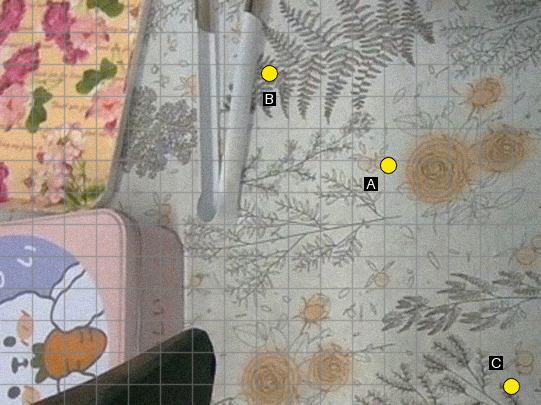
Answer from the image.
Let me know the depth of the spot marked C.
335 millimeters

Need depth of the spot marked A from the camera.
402 millimeters

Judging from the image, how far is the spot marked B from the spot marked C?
267 millimeters

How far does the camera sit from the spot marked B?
459 millimeters

